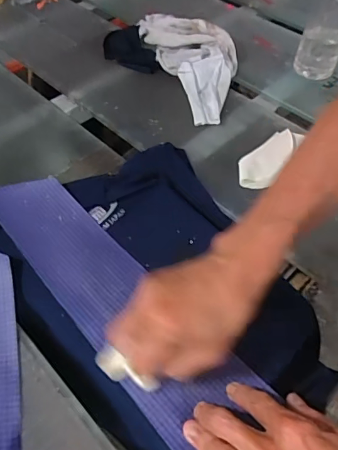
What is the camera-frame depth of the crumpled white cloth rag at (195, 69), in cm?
69.5
